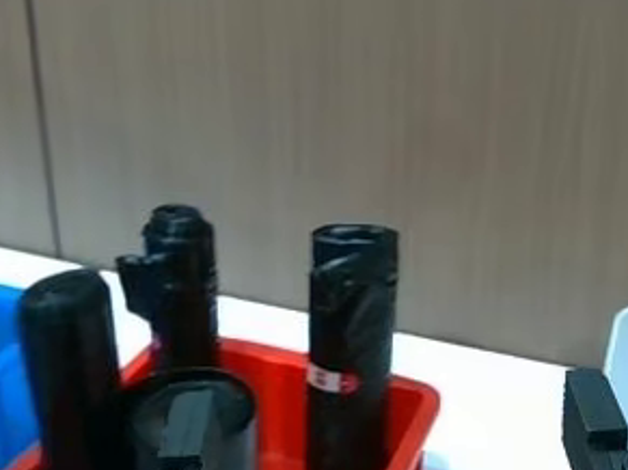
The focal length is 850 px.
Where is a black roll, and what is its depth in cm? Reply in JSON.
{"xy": [355, 279], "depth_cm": 41.8}
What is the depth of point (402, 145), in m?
0.611
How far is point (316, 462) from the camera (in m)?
0.445
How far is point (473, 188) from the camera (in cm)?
60.2
